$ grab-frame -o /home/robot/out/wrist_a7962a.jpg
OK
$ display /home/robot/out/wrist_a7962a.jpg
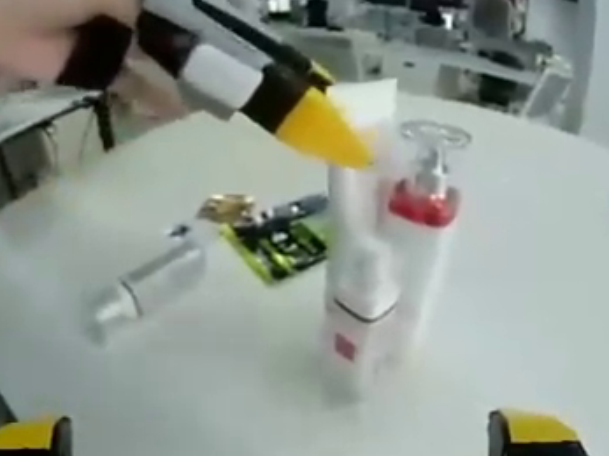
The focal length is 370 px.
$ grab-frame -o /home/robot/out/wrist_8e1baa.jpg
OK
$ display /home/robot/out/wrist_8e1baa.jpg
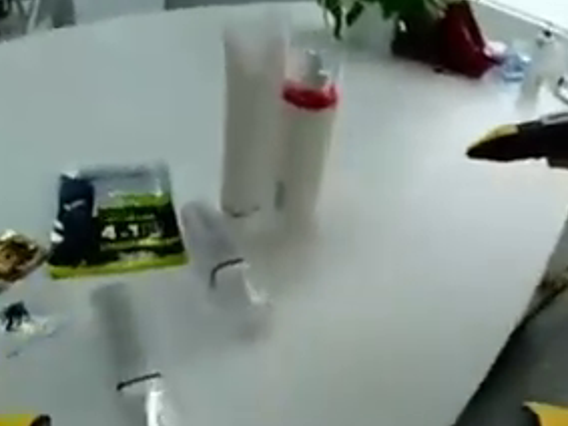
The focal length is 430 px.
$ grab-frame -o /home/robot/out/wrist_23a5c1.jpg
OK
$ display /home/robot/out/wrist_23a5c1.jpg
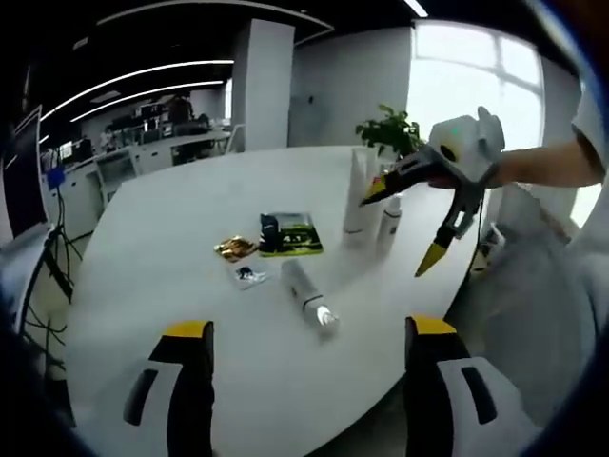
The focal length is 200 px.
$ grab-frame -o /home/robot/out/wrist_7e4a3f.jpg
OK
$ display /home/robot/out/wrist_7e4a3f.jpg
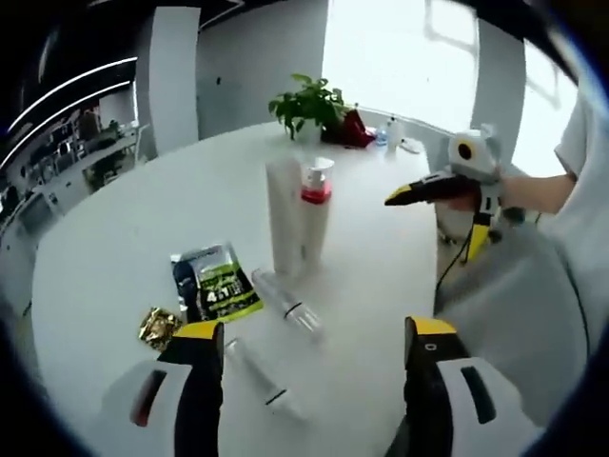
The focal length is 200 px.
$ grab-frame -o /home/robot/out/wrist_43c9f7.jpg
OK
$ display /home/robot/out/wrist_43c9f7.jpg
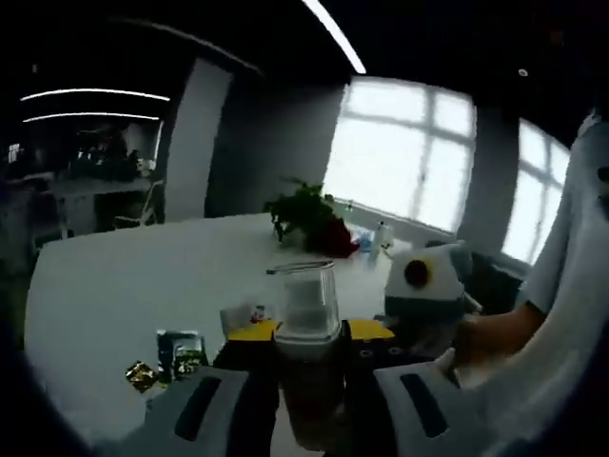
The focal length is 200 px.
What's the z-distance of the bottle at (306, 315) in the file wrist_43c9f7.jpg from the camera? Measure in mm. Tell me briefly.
Estimated at 91 millimetres.
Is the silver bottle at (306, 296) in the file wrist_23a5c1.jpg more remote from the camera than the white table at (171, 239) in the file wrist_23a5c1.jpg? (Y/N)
N
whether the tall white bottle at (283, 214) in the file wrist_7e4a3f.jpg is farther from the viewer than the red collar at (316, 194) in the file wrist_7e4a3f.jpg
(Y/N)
N
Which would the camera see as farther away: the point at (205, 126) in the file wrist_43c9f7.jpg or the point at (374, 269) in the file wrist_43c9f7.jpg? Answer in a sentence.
The farther one is the point at (205, 126) in the file wrist_43c9f7.jpg.
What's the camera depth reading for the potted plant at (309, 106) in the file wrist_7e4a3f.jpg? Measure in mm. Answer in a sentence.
I'd estimate 771 millimetres.
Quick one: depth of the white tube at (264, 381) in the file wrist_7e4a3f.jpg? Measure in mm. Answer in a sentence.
Its depth is about 180 millimetres.
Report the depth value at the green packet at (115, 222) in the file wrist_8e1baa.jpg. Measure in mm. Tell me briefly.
Close to 368 millimetres.
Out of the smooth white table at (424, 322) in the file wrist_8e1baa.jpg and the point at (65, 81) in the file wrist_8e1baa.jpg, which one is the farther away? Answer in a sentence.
I think the point at (65, 81) in the file wrist_8e1baa.jpg.
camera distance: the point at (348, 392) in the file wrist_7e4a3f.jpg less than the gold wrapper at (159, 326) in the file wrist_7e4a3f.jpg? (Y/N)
Y
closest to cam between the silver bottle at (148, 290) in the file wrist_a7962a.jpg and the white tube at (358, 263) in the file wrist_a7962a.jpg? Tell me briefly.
The white tube, I think.
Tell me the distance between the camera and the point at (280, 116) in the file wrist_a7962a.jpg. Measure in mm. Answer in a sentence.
Its depth is about 176 millimetres.
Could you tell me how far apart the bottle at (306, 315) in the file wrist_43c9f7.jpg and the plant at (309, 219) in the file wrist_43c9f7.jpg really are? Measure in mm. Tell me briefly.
Roughly 920 millimetres.
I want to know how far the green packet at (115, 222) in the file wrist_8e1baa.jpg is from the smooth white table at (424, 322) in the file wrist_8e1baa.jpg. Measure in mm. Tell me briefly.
282 millimetres or so.
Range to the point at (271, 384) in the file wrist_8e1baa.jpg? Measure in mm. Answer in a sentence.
The camera is 265 millimetres from the point at (271, 384) in the file wrist_8e1baa.jpg.
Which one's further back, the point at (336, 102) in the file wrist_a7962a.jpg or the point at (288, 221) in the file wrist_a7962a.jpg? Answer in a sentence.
The point at (288, 221) in the file wrist_a7962a.jpg is the farther one.
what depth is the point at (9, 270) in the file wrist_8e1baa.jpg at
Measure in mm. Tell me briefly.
Around 303 millimetres.
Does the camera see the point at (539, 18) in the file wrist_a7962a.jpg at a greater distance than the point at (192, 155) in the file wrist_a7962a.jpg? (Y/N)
Y
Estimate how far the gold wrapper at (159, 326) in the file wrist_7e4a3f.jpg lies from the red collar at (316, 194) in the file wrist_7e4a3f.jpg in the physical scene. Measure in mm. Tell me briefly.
Roughly 292 millimetres in a straight line.
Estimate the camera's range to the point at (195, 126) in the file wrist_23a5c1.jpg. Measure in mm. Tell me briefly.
2460 millimetres from the camera.
